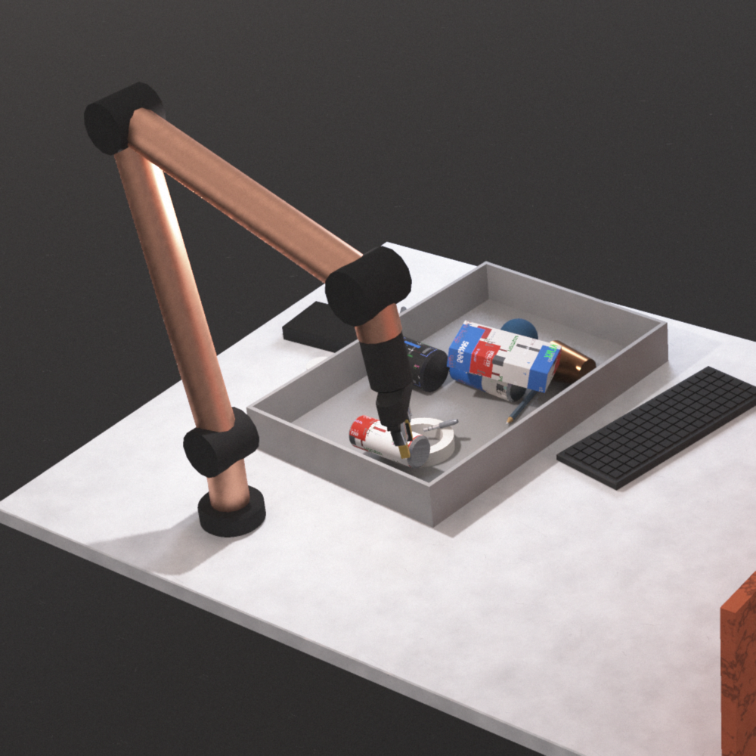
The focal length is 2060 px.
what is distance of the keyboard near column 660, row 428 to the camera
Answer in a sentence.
From the lens, the keyboard near column 660, row 428 is about 3.28 m away.
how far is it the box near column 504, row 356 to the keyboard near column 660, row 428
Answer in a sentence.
In the real scene, the box near column 504, row 356 and the keyboard near column 660, row 428 are separated by 0.28 m, point to point.
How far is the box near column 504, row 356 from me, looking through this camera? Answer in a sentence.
Relative to the camera, the box near column 504, row 356 sits at a depth of 3.35 m.
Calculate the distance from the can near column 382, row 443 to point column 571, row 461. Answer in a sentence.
The real-world distance between the can near column 382, row 443 and point column 571, row 461 is approximately 0.30 m.
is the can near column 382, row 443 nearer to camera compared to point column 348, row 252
nope
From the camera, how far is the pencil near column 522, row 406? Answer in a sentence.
The pencil near column 522, row 406 appears at a camera distance of 3.38 m.
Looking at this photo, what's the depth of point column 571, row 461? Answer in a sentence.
Measured from the camera, point column 571, row 461 is 3.23 m away.
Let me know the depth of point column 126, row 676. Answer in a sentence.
The camera sees point column 126, row 676 at a depth of 3.87 m.
